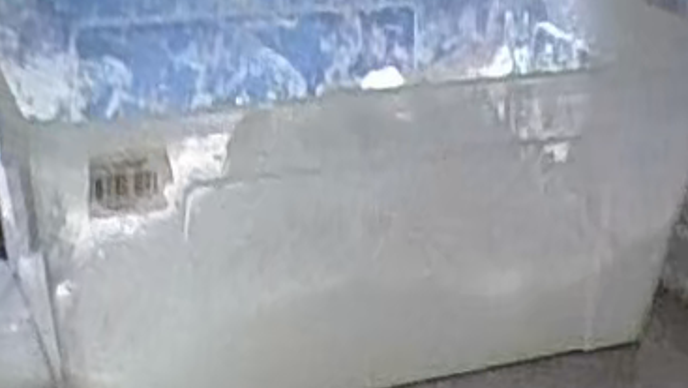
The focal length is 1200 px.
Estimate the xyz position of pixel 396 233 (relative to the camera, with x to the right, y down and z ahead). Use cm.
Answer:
(2.2, 1.6, 49.3)

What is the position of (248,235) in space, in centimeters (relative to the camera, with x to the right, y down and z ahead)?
(-3.6, 1.6, 45.6)

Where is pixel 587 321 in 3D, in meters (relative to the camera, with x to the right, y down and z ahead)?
(0.114, 0.060, 0.558)

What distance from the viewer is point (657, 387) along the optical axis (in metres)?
0.57

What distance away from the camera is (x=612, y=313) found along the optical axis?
0.56 m

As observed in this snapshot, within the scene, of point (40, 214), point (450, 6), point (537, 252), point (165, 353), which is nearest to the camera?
point (40, 214)

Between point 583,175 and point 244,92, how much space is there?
0.21 m

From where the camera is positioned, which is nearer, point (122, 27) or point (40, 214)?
point (40, 214)

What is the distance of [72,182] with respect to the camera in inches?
16.44

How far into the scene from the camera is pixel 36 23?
1.965ft

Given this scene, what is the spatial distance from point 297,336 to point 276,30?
21.0 centimetres

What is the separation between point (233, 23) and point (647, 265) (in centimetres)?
24.5

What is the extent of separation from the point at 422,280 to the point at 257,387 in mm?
84

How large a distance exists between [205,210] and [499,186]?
131 millimetres

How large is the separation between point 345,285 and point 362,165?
54mm

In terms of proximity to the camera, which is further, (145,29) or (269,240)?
(145,29)

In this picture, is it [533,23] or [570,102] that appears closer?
[570,102]

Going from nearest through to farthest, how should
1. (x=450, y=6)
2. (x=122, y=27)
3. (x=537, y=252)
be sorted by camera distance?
(x=537, y=252)
(x=122, y=27)
(x=450, y=6)

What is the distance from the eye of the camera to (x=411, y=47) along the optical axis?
69.1 cm

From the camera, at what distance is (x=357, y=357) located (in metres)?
0.51

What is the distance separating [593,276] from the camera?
21.72 inches

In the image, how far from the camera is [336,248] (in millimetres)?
481

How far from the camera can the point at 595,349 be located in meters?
0.56
